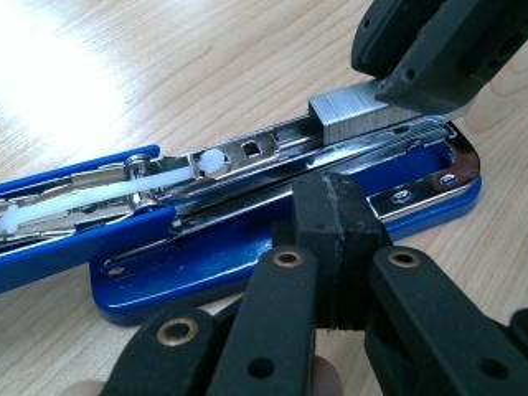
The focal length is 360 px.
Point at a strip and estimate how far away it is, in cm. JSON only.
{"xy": [350, 116], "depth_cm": 10.0}
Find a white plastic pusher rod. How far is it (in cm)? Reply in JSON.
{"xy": [103, 193], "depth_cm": 9.4}
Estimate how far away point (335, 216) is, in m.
0.073
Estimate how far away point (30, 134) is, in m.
0.151
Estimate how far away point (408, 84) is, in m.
0.086
